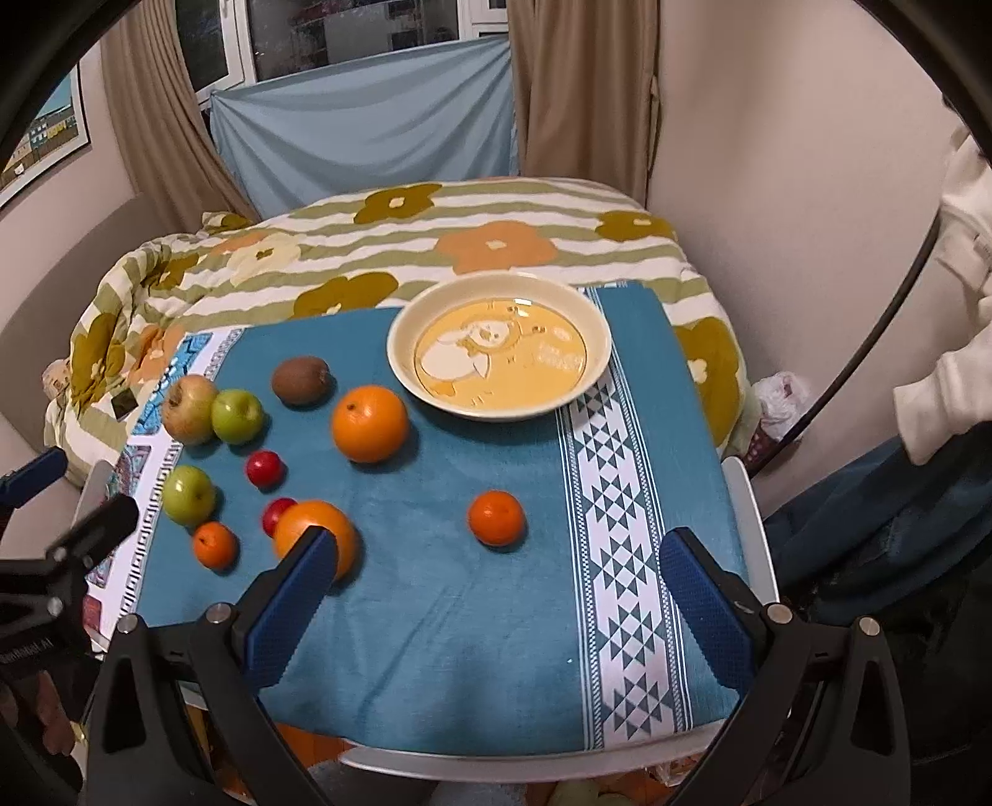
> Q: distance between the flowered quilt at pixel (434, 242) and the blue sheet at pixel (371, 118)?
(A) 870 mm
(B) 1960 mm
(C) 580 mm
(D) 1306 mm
A
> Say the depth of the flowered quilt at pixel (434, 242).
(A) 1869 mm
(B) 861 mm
B
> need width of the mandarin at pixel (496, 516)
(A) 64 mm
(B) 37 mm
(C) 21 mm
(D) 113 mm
B
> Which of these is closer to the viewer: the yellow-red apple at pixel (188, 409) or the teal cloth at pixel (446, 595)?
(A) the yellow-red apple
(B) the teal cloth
B
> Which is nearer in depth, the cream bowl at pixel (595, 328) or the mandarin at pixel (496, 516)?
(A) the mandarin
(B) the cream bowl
A
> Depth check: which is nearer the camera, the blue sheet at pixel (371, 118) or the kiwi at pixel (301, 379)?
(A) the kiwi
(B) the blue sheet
A
